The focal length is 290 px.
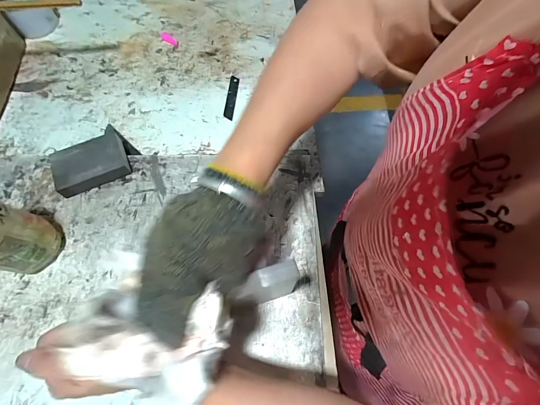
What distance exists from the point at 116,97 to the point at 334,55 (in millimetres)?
460

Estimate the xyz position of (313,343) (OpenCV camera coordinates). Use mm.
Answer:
(52, 170, 355)

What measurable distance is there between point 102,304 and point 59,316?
194mm

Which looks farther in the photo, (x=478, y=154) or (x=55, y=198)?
(x=55, y=198)

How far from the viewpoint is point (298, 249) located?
402 millimetres

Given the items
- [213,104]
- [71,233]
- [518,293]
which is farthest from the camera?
[213,104]

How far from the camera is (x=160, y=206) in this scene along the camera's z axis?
0.43 m

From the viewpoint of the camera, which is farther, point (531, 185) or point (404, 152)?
point (404, 152)

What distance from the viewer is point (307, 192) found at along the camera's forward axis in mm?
435

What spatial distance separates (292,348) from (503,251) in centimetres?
27.5

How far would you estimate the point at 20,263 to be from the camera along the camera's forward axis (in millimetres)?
357

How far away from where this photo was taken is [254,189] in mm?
232

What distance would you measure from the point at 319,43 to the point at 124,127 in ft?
1.32

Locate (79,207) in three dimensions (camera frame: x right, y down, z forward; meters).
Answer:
(-0.279, 0.008, 0.432)

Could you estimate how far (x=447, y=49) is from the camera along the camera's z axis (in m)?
0.20

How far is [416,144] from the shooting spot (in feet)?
0.67

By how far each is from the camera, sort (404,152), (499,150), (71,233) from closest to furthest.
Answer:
(499,150)
(404,152)
(71,233)

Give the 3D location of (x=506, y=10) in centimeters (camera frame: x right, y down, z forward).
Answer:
(12.4, -10.1, 15.5)

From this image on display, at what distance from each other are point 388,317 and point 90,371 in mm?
207

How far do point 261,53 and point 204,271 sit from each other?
50.8 cm

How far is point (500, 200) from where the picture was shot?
0.464ft

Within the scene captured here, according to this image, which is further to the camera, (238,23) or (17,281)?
(238,23)

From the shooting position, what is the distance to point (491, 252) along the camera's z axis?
145 millimetres
